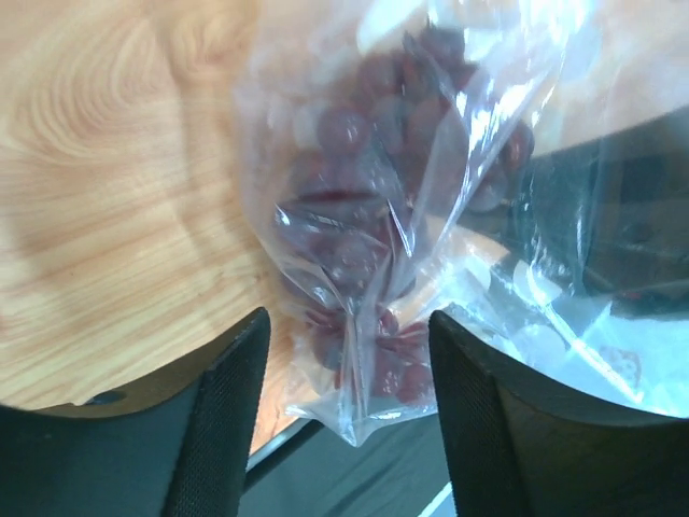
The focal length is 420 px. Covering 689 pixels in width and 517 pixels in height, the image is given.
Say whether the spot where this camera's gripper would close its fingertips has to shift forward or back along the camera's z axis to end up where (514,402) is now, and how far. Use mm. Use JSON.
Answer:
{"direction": "back", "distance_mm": 73}

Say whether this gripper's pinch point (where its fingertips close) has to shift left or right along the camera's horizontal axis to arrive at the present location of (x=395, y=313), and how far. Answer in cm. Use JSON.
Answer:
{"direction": "right", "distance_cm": 2.0}

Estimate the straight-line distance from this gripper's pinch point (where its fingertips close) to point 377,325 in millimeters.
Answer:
30

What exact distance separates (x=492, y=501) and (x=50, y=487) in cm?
7.5

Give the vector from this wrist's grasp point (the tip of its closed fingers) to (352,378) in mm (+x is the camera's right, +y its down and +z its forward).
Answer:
(1, 30, 33)

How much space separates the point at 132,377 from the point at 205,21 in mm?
141

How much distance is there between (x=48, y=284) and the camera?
144mm

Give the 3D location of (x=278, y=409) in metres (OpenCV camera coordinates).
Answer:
(-0.037, 0.074, 0.210)

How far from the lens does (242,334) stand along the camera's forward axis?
4.49 inches

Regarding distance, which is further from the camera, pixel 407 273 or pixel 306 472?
pixel 306 472

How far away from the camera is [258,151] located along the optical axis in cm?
17.9

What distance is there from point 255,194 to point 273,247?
2.4 centimetres

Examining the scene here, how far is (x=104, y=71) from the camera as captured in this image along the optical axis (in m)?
0.143

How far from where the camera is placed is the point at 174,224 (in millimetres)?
165

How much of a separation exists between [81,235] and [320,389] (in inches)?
4.83

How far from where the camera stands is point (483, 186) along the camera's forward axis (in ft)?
0.588

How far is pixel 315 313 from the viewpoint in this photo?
0.624ft

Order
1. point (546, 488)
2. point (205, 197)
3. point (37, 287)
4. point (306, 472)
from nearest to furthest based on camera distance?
point (546, 488), point (37, 287), point (205, 197), point (306, 472)

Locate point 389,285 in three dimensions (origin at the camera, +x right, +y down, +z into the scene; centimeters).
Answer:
(1.5, 1.0, 17.3)

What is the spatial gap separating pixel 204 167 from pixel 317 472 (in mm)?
169

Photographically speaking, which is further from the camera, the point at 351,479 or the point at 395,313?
the point at 351,479

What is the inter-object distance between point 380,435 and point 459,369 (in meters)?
0.160

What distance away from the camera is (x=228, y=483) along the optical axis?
0.101 m

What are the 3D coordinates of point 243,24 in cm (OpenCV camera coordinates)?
(-4.3, -9.5, 16.7)

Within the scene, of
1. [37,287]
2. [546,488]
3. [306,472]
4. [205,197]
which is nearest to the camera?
[546,488]

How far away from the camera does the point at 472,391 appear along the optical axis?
0.318ft

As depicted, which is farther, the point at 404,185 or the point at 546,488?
the point at 404,185
